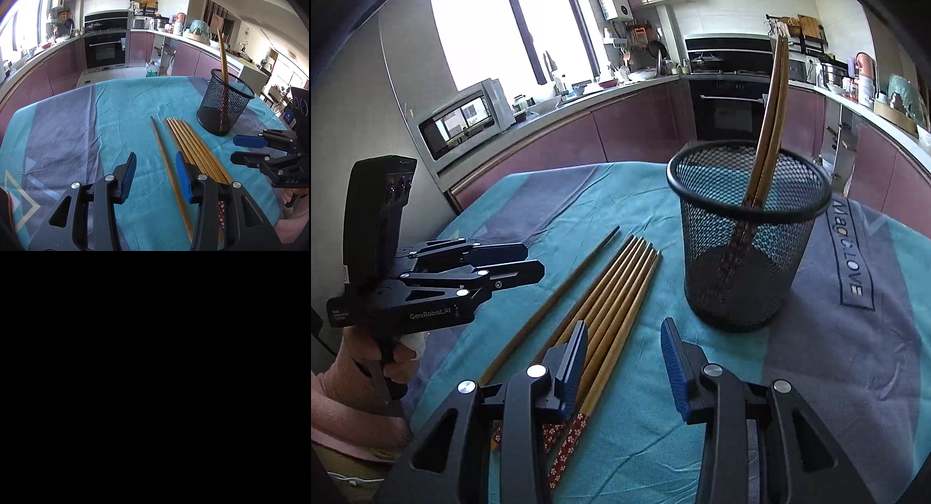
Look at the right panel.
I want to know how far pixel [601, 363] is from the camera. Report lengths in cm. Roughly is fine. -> Around 15 cm.
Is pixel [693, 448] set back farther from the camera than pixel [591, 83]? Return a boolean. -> False
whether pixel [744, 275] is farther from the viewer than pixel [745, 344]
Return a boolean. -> False
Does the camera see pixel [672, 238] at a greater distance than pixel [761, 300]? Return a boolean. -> True
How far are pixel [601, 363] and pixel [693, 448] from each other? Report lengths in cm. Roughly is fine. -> Around 8 cm.
